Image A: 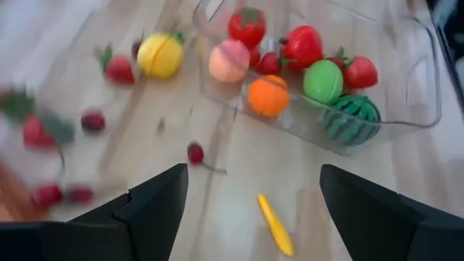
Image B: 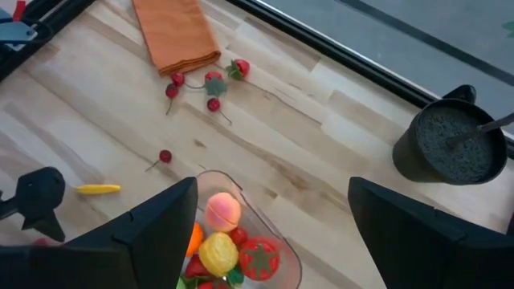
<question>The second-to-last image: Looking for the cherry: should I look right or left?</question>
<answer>left</answer>
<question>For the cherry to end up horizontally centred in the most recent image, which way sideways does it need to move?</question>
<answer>right</answer>
